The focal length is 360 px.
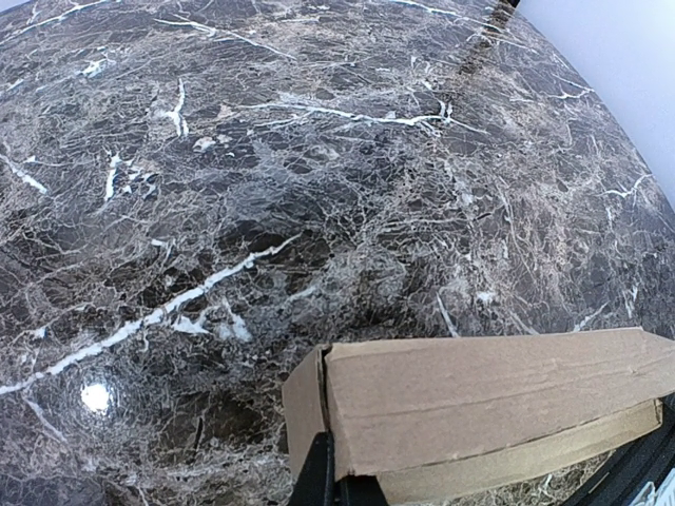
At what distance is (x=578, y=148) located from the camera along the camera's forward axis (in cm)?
35.0

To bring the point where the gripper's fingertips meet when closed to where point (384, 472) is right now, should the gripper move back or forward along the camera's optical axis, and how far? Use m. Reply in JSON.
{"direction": "back", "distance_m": 0.022}

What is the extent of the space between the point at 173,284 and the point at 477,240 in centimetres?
20.9

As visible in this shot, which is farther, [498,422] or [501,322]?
[501,322]

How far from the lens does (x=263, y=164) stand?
0.793 feet

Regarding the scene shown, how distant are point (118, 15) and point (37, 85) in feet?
0.430

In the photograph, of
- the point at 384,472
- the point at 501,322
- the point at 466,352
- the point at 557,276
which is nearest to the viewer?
the point at 384,472

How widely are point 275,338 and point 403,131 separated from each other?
19.7 cm

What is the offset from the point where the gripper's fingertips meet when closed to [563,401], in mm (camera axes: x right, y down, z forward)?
(78, -4, 7)

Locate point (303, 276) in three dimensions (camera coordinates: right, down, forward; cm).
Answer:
(-1.5, 1.3, 21.3)

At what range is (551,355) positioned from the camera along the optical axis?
11.7 centimetres

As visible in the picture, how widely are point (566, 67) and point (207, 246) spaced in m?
0.623

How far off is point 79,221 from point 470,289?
26.5cm

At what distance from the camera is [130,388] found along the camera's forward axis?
16.5 centimetres

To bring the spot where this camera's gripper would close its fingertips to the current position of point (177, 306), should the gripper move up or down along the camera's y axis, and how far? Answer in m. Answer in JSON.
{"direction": "up", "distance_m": 0.025}

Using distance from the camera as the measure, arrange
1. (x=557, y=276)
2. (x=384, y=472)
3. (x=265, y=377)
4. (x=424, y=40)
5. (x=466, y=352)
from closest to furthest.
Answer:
(x=384, y=472) < (x=466, y=352) < (x=265, y=377) < (x=557, y=276) < (x=424, y=40)

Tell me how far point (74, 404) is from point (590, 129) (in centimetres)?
60.2

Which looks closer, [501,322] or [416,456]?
[416,456]

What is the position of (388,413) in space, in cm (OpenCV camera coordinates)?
(1.5, 4.1, 8.6)

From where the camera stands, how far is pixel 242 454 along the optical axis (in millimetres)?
164

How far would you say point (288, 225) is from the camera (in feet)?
0.741

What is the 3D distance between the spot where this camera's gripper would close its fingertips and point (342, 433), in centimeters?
1.6

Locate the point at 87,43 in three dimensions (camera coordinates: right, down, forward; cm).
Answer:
(-24.7, -21.6, 26.9)

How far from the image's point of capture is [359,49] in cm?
33.0

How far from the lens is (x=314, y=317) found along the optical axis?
20.4 centimetres

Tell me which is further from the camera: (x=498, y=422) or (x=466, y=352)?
(x=466, y=352)

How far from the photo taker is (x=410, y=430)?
0.269ft
